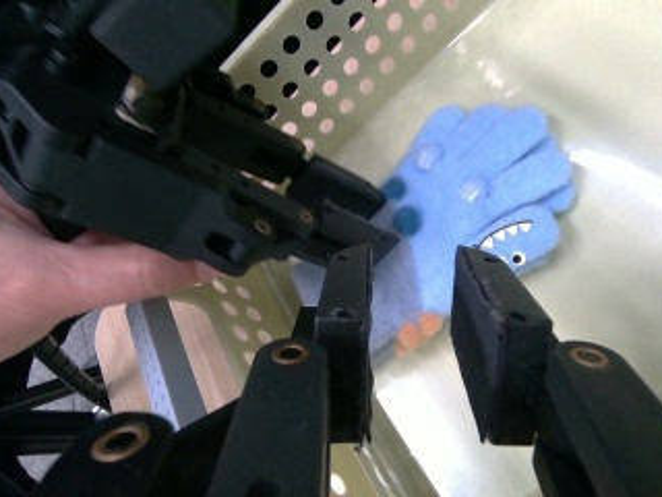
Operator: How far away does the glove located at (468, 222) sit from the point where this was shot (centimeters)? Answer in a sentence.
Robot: From where the picture was taken, the glove located at (468, 222) is about 18.4 cm away.
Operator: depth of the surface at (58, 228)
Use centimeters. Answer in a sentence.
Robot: The surface at (58, 228) appears at a camera distance of 15.5 cm.
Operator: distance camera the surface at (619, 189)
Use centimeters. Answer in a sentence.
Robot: The surface at (619, 189) is at a depth of 17.4 cm.
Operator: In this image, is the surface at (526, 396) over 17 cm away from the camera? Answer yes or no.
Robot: no
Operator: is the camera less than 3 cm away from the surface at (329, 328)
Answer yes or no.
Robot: no
